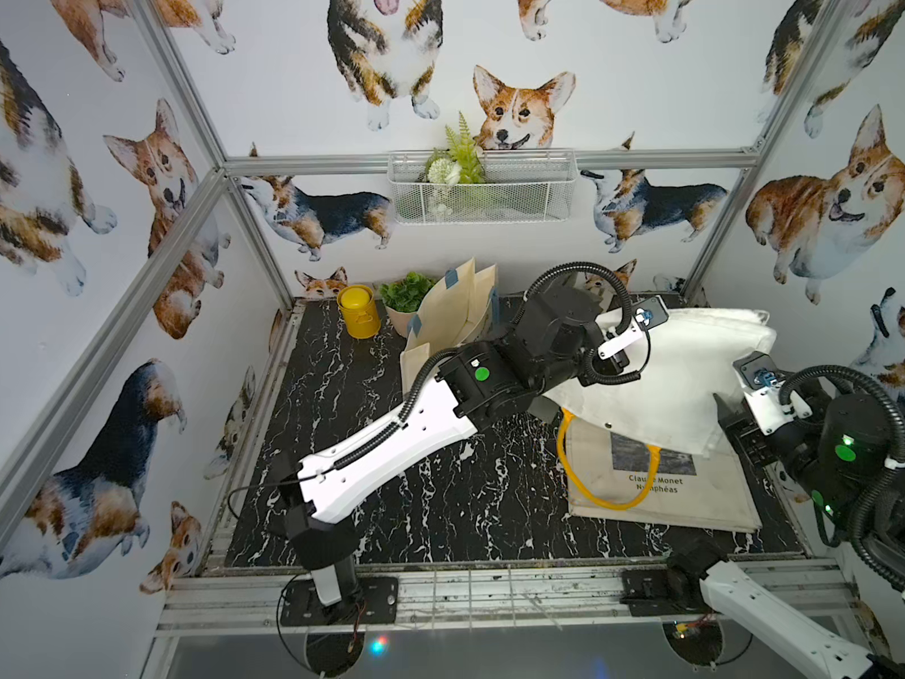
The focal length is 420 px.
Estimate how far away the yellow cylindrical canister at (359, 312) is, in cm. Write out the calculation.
Actual span ≈ 15.0 cm
Opposite edges: (353, 285), (365, 339)
Span in the image = √((365 - 353)² + (339 - 285)²) = 55 px
Distance = focal length · actual span / span in the image = 420 · 15.0 / 55 = 114.5 cm
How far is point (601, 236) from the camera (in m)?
1.12
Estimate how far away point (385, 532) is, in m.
0.83
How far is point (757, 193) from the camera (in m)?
0.99
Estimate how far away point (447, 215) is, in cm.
91.9
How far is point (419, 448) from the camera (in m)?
0.43
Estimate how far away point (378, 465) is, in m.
0.42
